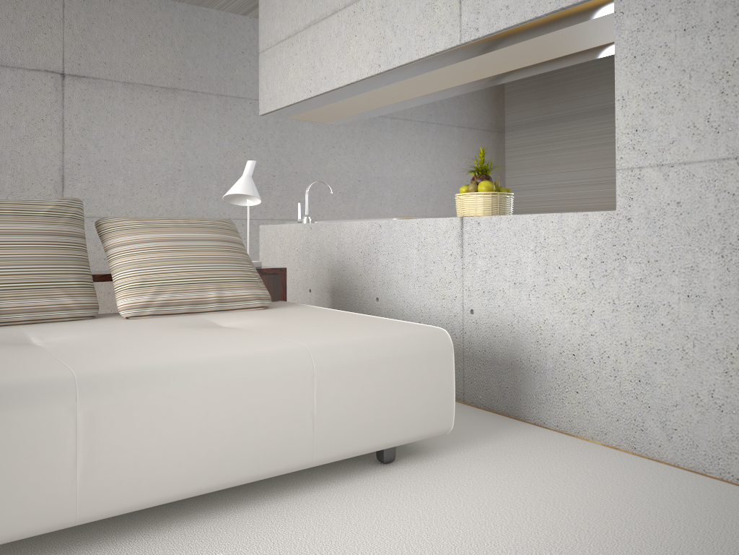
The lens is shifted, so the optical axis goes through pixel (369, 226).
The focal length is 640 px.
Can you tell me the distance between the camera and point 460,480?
2363mm

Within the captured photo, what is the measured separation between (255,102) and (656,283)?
4798mm

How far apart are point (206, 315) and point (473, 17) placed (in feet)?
6.88

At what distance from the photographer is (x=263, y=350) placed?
2.21 meters

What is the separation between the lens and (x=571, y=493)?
7.37 feet

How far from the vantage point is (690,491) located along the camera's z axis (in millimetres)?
2260

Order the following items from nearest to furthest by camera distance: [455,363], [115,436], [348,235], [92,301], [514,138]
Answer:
[115,436], [92,301], [455,363], [348,235], [514,138]

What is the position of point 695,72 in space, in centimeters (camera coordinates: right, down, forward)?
(126, -59, 246)

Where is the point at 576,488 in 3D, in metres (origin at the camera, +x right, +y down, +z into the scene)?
(0.74, 0.94, 2.28)

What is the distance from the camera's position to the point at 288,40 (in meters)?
5.13

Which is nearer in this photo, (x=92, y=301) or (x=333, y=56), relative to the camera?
(x=92, y=301)

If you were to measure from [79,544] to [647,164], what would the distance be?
244cm

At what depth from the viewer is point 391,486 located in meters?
2.31

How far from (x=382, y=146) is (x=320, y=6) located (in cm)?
285

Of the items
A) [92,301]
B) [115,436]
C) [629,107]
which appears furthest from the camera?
[92,301]

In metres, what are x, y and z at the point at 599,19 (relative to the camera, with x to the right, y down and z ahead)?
(1.12, -1.01, 3.11)

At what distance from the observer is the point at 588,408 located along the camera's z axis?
2.84 m

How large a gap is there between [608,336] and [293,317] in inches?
56.5

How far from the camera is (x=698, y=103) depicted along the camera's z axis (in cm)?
245

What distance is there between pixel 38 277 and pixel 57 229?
0.96ft

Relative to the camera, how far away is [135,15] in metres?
5.82

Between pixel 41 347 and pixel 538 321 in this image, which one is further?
pixel 538 321
